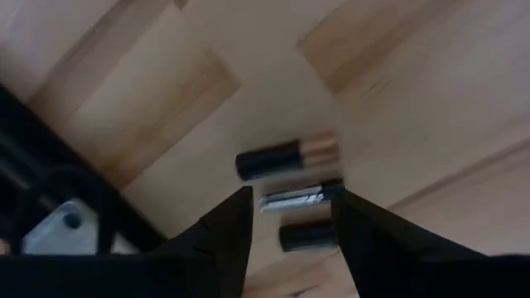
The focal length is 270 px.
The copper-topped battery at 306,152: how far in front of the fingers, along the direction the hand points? 2.0 centimeters
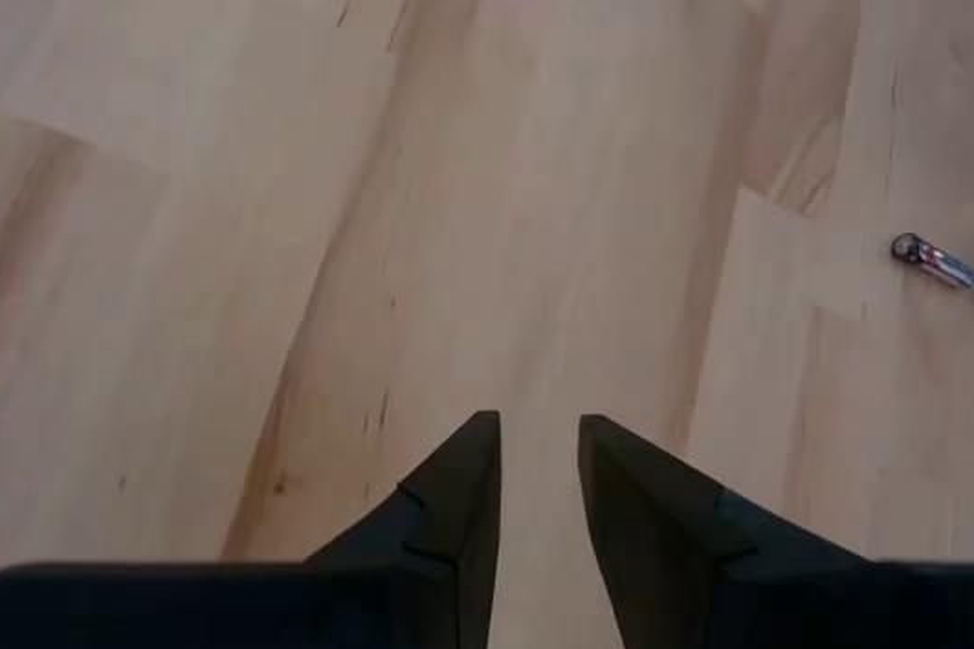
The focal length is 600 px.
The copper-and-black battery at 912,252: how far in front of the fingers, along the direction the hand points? 15.8 centimeters
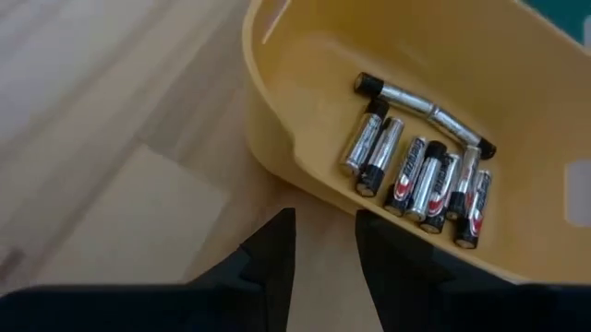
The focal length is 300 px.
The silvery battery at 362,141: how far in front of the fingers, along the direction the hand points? 3.7 centimeters
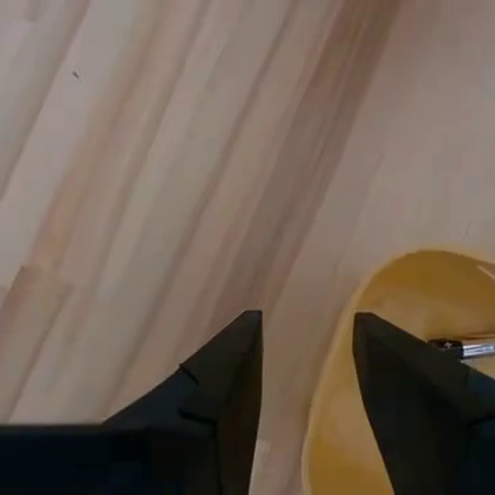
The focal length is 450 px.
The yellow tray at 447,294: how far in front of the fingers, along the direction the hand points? 8.7 centimeters
